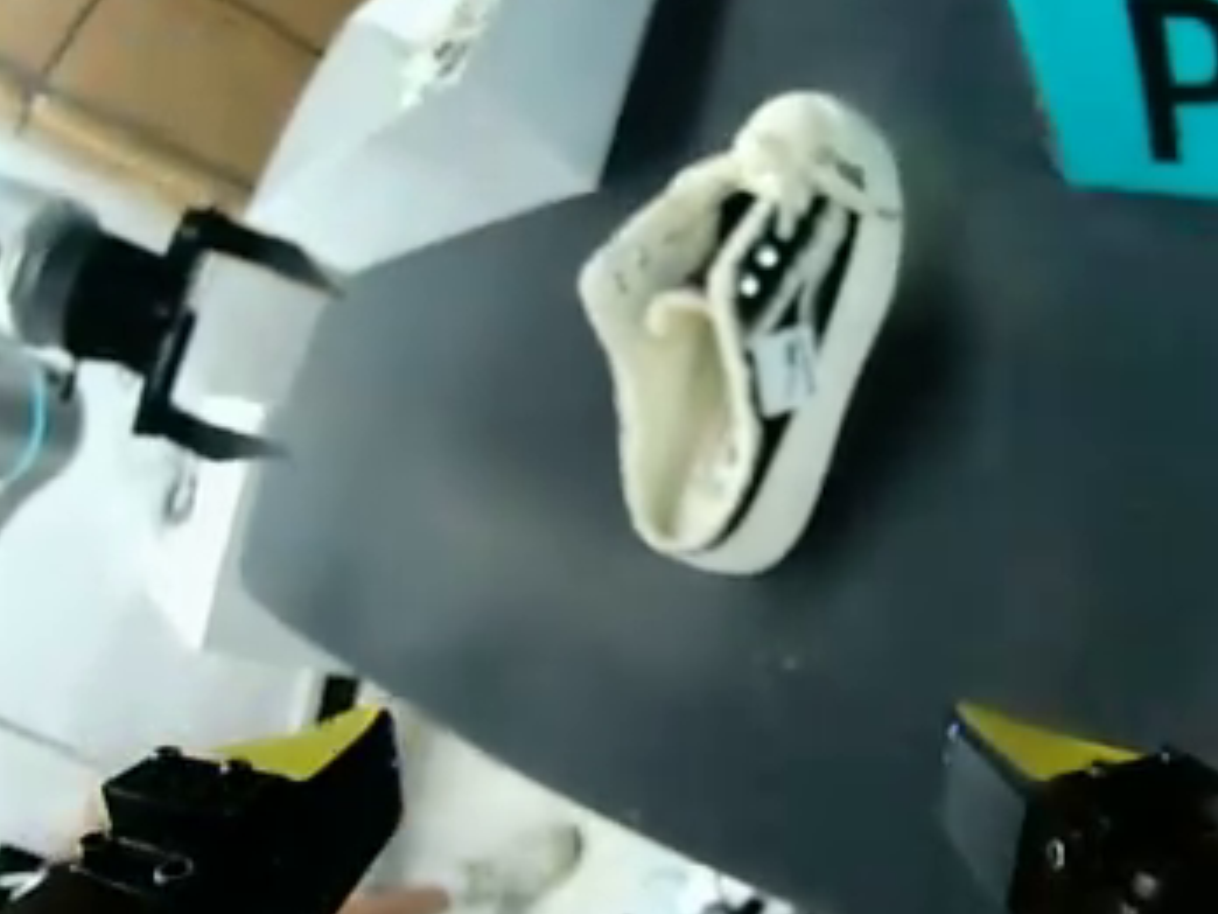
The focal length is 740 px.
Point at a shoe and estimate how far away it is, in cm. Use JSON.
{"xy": [736, 299], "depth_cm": 29.5}
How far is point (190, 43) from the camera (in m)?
1.07
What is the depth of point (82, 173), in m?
1.06
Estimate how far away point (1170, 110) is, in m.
0.23
